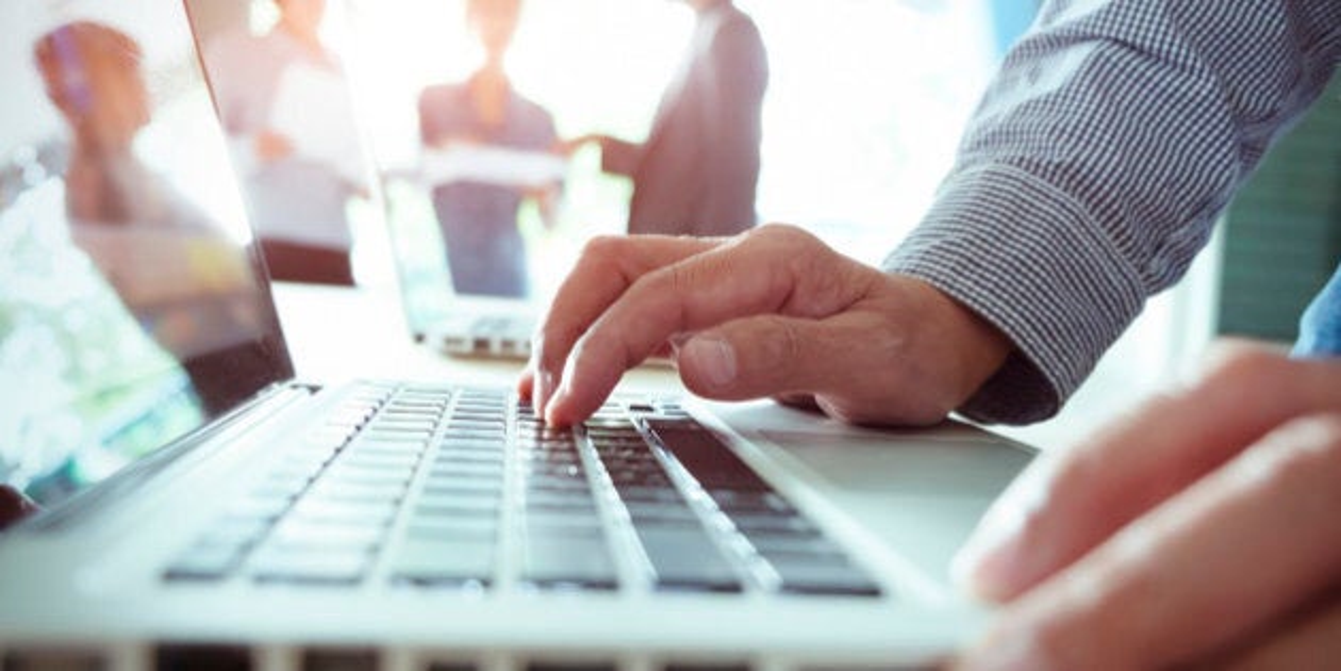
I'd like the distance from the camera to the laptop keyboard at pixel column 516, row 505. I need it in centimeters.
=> approximately 20.4 cm
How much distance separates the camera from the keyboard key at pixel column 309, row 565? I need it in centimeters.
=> approximately 16.9 cm
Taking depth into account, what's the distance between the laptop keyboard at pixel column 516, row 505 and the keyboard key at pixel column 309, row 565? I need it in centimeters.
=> approximately 4.2 cm
